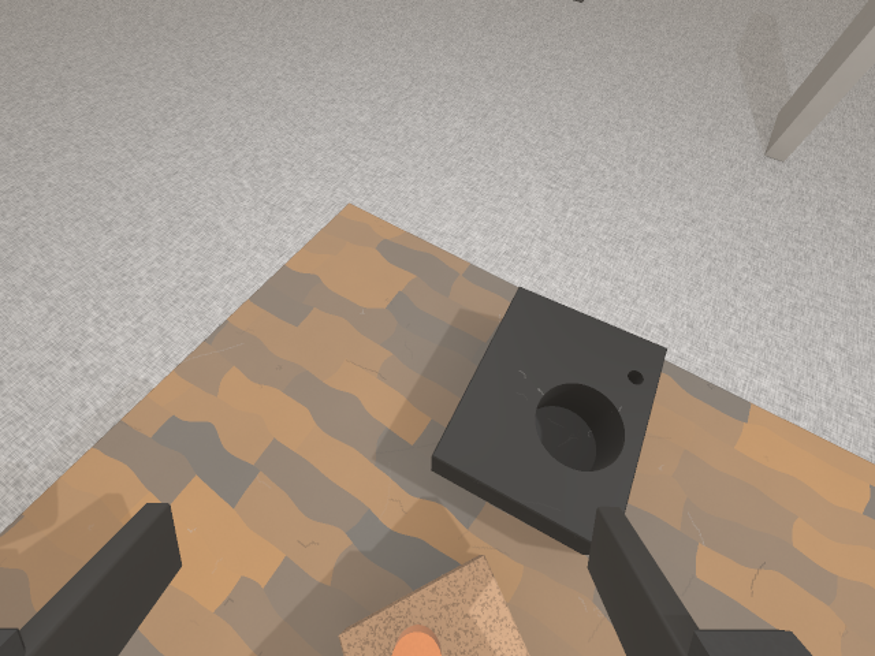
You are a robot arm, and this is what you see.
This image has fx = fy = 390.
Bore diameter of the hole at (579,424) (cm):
3
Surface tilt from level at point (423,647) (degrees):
0
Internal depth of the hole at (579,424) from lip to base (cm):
3
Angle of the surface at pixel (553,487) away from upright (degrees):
90
